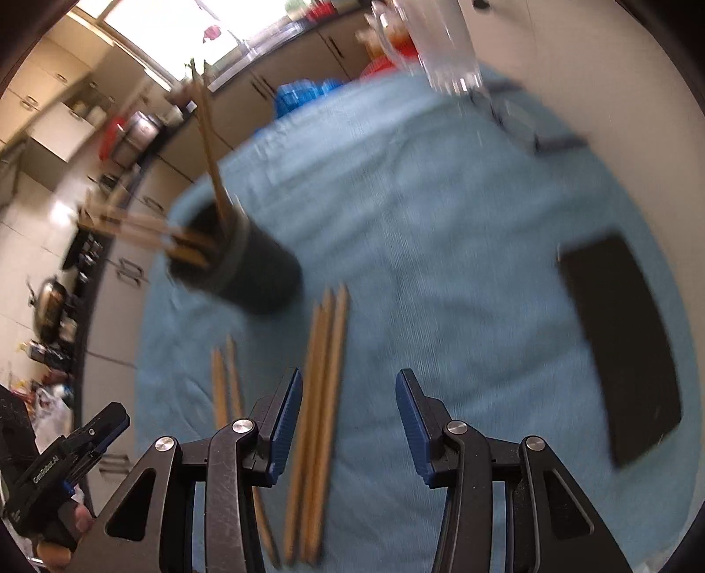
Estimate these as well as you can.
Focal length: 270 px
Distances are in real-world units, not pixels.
* **the spot at x=257, y=274 → the spot at x=274, y=147 length:** 29.2 cm
* **depth of the spot at x=409, y=194:** 22.6 cm
* **the spot at x=118, y=258-the spot at x=365, y=83 closer to camera:** the spot at x=365, y=83
* **more distant: the spot at x=301, y=147 or the spot at x=243, y=129:** the spot at x=243, y=129
* **depth to the spot at x=274, y=147:** 37.4 cm
* **the spot at x=257, y=274 depth from viewpoint:** 20.2 cm
* **straight-line distance the spot at x=301, y=147 to the spot at x=365, y=83:** 17.8 cm
